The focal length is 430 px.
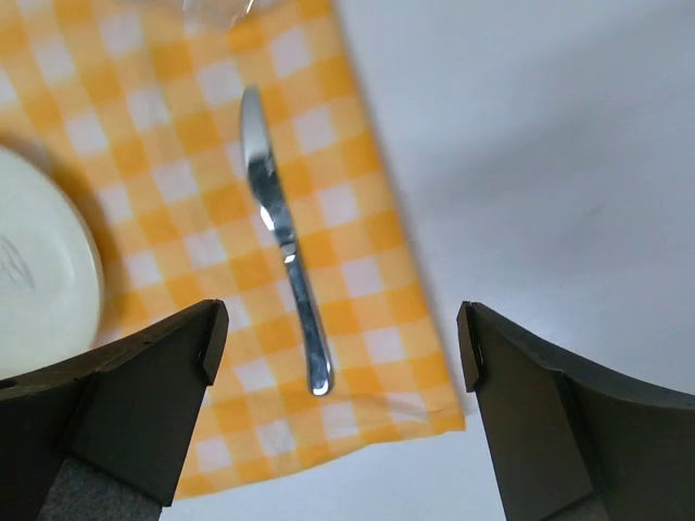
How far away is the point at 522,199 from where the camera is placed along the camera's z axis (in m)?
0.282

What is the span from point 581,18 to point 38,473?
32.4 centimetres

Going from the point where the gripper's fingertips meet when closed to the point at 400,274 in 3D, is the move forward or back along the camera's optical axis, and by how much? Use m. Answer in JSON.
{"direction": "forward", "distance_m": 0.146}

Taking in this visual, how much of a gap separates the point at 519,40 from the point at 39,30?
0.319 meters

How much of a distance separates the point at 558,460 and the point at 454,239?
0.219 meters

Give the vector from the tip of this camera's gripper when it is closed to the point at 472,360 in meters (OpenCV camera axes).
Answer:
(0.044, 0.015, -0.010)

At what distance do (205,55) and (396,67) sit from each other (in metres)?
0.126

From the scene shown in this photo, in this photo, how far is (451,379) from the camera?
303 mm

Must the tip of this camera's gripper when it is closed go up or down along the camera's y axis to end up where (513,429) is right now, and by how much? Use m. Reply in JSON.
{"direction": "down", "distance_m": 0.023}

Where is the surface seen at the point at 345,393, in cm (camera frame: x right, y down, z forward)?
(-0.8, 9.8, 30.5)

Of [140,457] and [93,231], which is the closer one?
[140,457]

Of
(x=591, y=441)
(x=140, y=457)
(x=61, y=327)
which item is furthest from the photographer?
(x=61, y=327)

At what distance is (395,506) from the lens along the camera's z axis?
33.7 centimetres

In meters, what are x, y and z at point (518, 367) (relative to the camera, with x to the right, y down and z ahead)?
(0.038, 0.026, 0.100)

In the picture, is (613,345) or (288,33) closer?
(288,33)

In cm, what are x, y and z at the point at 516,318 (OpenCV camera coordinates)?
(11.1, 4.3, 29.8)

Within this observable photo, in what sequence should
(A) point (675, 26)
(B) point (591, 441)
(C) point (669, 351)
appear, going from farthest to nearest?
(C) point (669, 351) → (A) point (675, 26) → (B) point (591, 441)

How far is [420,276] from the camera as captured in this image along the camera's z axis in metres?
0.299

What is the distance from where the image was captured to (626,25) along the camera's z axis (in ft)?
0.842

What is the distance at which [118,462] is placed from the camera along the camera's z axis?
89 mm

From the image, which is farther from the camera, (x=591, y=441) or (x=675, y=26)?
(x=675, y=26)

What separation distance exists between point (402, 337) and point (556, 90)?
190 millimetres

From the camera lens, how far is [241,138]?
28.8cm

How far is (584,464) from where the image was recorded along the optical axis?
0.071 meters

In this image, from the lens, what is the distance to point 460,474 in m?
0.326

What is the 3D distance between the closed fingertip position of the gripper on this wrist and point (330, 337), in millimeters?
164

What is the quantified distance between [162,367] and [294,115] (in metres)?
0.212
